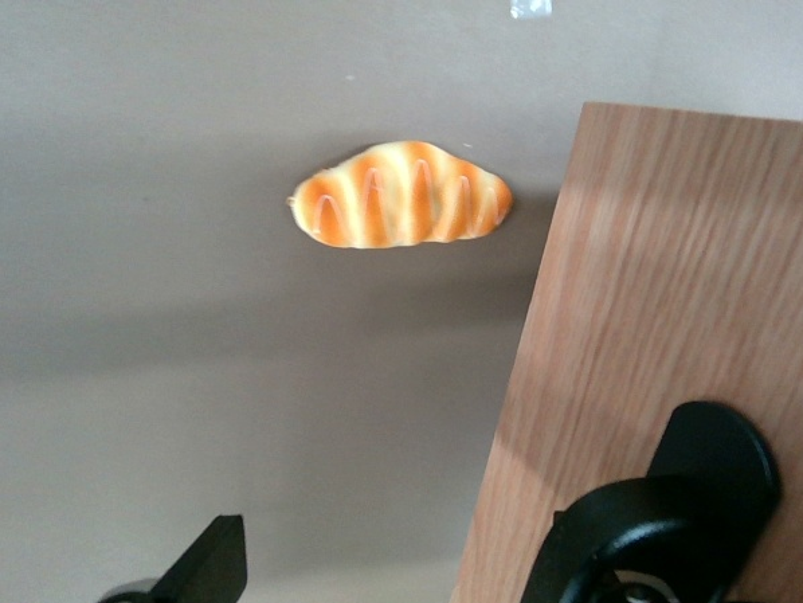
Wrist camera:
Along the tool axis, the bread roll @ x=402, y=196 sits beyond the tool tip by 0.155 meters.
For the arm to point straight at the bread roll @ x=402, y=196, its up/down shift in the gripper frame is 0.105 meters up.
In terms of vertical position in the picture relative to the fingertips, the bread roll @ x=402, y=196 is further up.
